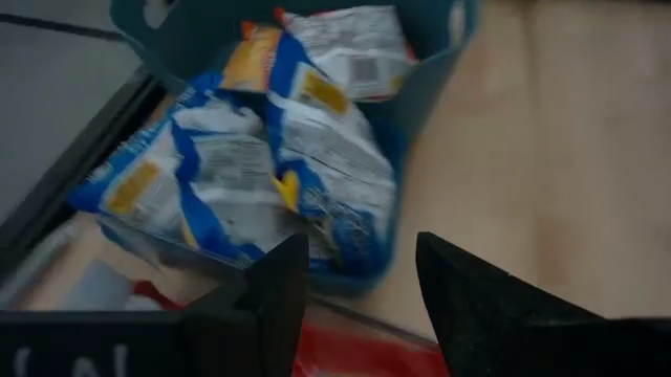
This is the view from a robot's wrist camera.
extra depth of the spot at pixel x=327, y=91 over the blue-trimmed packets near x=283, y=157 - 4.1 cm
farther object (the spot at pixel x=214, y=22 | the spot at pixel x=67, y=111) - The spot at pixel x=67, y=111
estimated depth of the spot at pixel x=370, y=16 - 33.7 cm
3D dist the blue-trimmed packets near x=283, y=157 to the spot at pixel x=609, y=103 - 37.6 cm
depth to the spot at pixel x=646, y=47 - 40.8 cm
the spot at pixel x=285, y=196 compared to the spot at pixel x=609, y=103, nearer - The spot at pixel x=285, y=196
